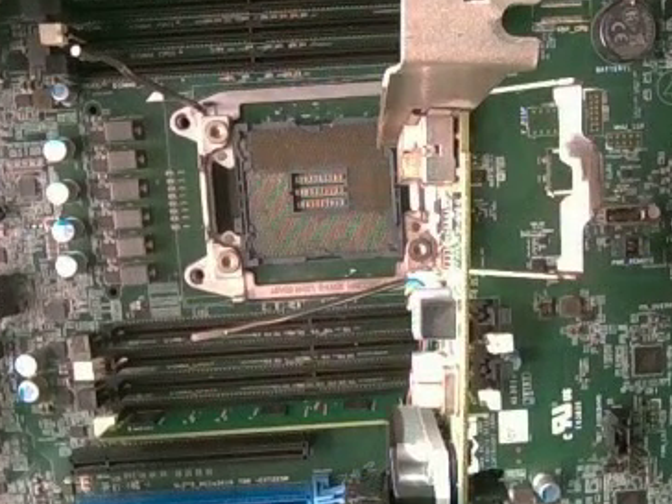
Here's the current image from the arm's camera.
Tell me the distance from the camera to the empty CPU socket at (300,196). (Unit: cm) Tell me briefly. Roughly 26.7 centimetres.
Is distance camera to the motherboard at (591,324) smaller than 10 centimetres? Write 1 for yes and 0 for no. 0
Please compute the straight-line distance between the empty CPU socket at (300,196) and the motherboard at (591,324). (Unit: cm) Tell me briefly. Straight line: 12.0 centimetres.
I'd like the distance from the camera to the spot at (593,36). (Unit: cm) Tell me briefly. Maybe 25.8 centimetres.
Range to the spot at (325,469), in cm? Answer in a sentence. I'd say 27.9 centimetres.
